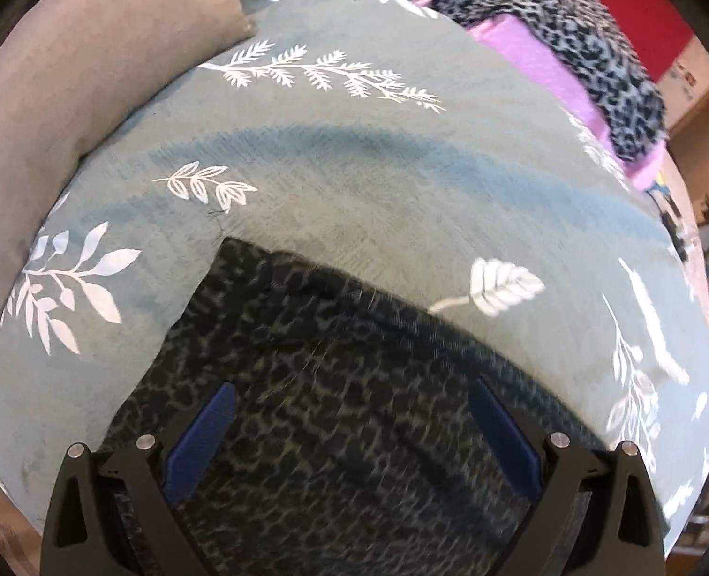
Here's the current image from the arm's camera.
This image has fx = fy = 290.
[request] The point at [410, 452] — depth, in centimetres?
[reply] 13.9 centimetres
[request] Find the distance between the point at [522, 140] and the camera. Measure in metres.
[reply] 0.236 metres
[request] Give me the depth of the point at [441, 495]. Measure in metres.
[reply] 0.132 metres
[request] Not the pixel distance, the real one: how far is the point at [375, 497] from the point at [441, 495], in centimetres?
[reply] 4.0 centimetres
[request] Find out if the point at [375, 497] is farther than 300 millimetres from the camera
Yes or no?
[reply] no
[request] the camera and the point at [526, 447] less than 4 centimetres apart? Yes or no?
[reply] no
